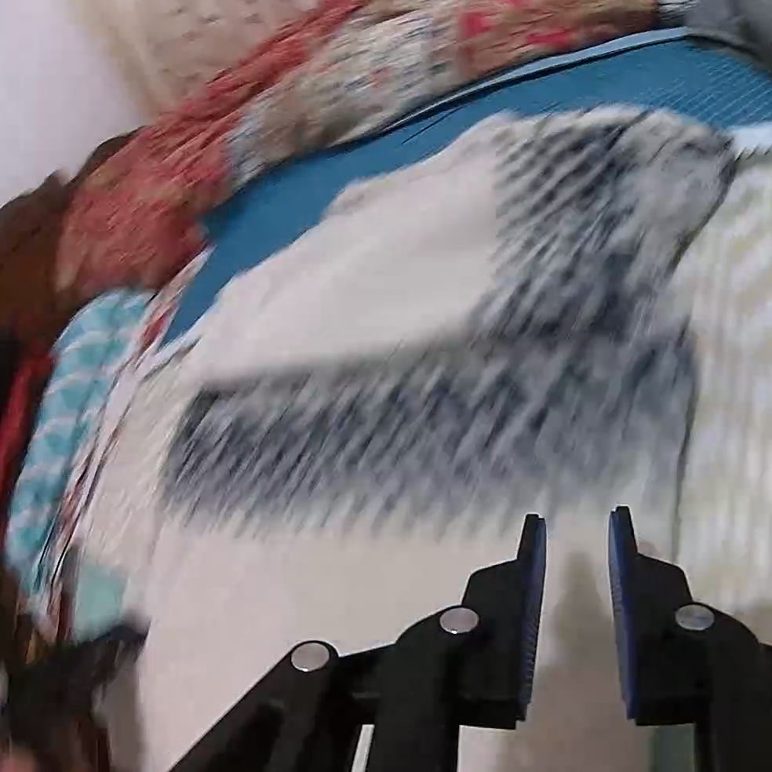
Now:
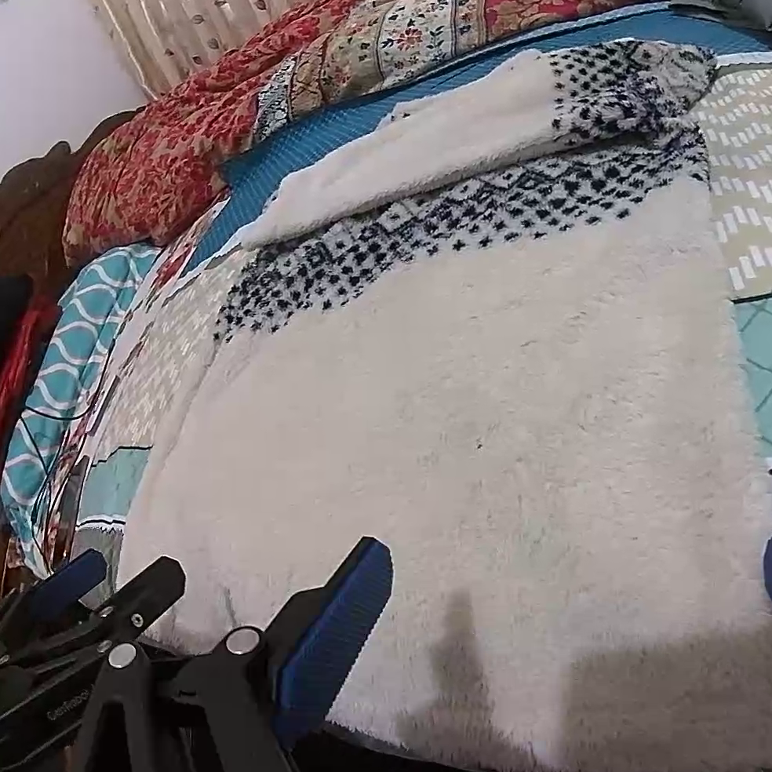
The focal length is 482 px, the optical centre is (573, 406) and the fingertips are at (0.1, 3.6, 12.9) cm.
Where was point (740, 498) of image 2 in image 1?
out of view
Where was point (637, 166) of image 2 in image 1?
[586, 399]
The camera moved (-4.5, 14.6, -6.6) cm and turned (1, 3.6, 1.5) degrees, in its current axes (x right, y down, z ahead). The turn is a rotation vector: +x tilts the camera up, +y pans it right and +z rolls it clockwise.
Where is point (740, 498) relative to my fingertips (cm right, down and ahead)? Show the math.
In image 1: out of view, so can't triangulate
Estimated depth ≈ 13.3 cm
Right of the camera ≈ 4.9 cm
Down from the camera ≈ 2.7 cm
From the fingertips = (right, down, depth) - fingertips = (4.9, 2.7, 13.3) - (0.1, 3.6, 12.9) = (4.8, -0.9, 0.4) cm
If I closed now, would that point be between the fingertips? maybe
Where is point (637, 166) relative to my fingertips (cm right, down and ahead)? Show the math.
In image 1: (586, 399)
Lens distortion: too large to triangulate
Estimated depth ≈ 26.2 cm
Right of the camera ≈ 3.8 cm
Down from the camera ≈ -14.4 cm
From the fingertips = (right, down, depth) - fingertips = (3.8, -14.4, 26.2) - (0.1, 3.6, 12.9) = (3.7, -18.0, 13.3) cm
If I closed now, would that point be between the fingertips? no
